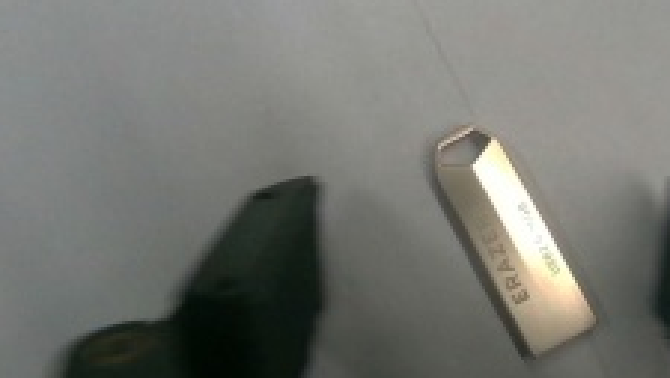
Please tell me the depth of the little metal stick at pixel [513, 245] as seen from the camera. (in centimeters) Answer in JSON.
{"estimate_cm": 10.4}
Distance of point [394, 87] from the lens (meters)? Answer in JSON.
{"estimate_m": 0.112}
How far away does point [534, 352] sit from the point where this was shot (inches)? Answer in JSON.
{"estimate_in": 4.0}
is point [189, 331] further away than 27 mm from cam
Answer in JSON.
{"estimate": true}
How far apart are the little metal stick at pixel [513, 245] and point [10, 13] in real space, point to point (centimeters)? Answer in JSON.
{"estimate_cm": 9.8}
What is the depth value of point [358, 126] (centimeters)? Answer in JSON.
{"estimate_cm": 11.2}
